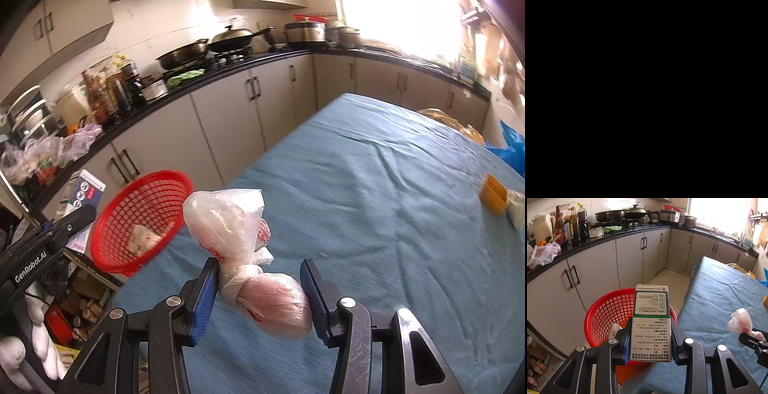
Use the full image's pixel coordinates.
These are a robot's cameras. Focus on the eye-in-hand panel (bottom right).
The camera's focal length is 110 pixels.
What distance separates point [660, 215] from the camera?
Estimated at 139.3 cm.
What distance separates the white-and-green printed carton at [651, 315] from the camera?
Estimated at 10.0 cm.
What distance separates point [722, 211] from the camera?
Estimated at 120.0 cm.
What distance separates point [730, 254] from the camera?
Estimated at 116.4 cm.
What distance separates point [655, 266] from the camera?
Estimated at 149.5 cm.
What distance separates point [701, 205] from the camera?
Estimated at 135.7 cm.
